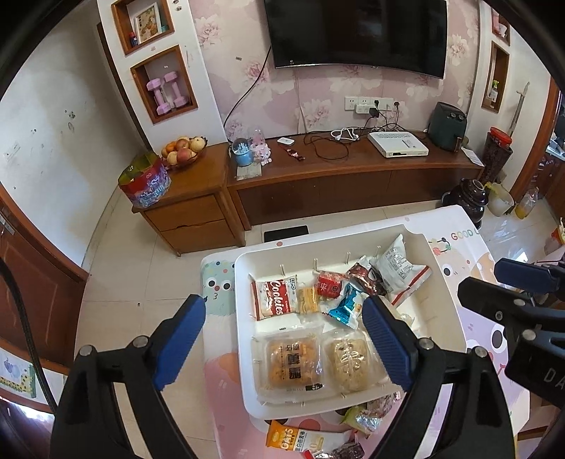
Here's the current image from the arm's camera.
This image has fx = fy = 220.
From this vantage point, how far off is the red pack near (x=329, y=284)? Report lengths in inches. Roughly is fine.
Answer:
Roughly 13 inches.
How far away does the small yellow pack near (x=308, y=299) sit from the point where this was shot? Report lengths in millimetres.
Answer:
Roughly 332 millimetres.
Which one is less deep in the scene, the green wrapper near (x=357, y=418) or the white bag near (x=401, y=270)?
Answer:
The green wrapper.
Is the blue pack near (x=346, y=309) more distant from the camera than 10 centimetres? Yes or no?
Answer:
Yes.
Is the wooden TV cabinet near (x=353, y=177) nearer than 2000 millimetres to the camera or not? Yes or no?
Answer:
Yes.
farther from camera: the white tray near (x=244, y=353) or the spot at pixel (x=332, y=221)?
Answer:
The spot at pixel (x=332, y=221).
